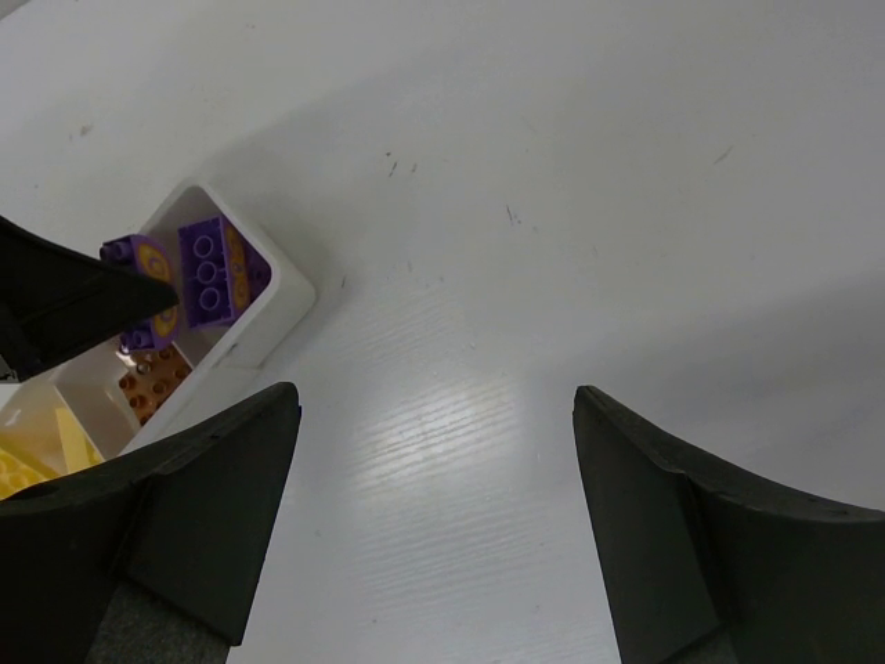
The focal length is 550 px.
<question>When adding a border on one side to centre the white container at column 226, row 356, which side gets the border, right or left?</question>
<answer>left</answer>
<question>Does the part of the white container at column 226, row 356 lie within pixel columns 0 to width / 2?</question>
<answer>yes</answer>
